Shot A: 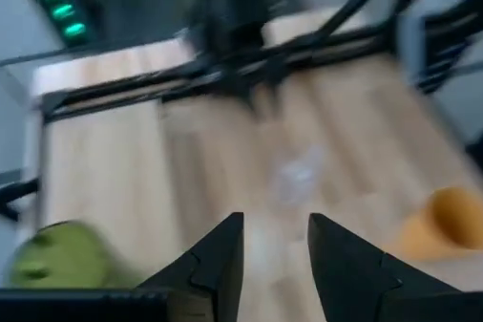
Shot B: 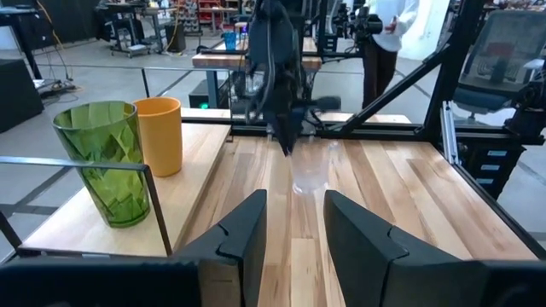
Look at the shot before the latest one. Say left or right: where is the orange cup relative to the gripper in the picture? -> right
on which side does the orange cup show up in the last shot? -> left
